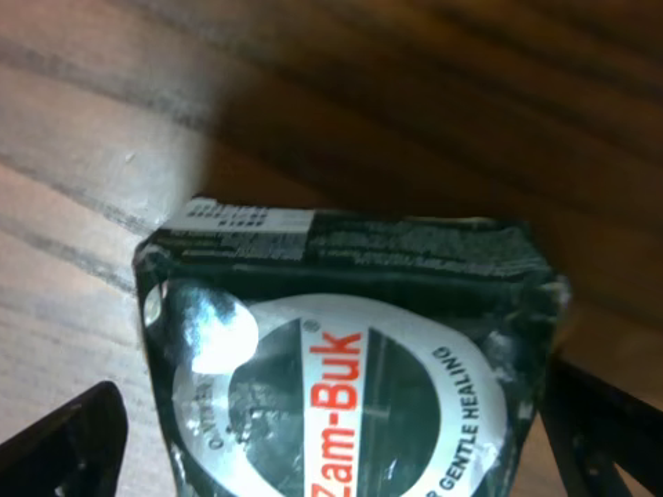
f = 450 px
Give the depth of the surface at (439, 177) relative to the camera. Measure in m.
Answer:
about 0.08 meters
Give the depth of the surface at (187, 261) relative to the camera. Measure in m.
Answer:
about 0.06 meters
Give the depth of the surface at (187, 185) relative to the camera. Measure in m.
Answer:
about 0.08 meters
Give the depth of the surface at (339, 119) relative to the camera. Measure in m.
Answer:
about 0.08 meters
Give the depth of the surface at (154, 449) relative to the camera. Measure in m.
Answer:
about 0.12 meters
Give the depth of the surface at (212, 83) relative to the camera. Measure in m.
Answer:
about 0.08 meters
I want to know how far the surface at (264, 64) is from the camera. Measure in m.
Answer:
about 0.07 meters
